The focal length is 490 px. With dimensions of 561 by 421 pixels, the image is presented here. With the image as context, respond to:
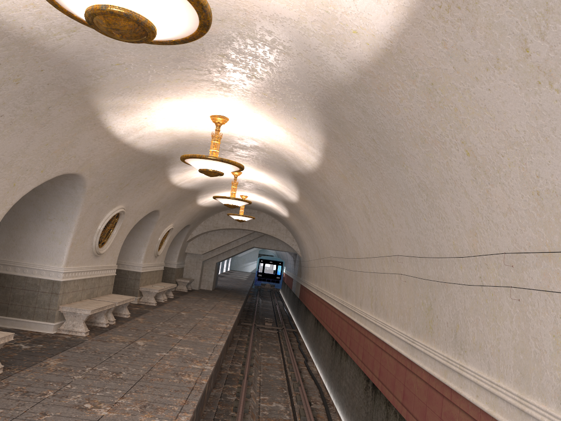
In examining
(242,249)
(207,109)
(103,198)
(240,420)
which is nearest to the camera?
(207,109)

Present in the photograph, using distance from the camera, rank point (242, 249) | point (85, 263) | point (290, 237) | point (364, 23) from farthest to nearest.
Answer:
point (242, 249) > point (290, 237) > point (85, 263) > point (364, 23)

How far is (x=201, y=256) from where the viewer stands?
23.3m

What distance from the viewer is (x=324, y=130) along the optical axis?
6.12 meters

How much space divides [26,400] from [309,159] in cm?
513

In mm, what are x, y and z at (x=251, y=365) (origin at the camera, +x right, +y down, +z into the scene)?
(-779, 4204, 13150)

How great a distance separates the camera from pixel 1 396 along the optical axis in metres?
5.42

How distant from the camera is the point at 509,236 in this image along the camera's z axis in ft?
10.9

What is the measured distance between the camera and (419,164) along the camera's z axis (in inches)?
173

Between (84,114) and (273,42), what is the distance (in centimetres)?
312

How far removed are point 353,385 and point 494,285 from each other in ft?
19.7

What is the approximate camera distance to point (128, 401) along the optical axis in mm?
5823

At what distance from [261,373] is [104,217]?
5942mm

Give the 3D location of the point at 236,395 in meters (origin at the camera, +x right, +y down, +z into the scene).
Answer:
(-0.92, 3.87, 10.16)

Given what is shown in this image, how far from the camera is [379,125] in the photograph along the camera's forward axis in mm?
4632

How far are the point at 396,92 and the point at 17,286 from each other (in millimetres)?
8198

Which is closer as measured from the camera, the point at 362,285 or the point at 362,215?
the point at 362,215

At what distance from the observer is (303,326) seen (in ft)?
64.1

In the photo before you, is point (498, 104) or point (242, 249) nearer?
point (498, 104)

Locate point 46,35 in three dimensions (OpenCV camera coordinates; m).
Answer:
(-2.16, -1.62, 4.48)

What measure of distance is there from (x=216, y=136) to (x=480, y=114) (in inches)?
201

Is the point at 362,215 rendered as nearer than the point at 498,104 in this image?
No

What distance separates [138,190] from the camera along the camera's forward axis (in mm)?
11036
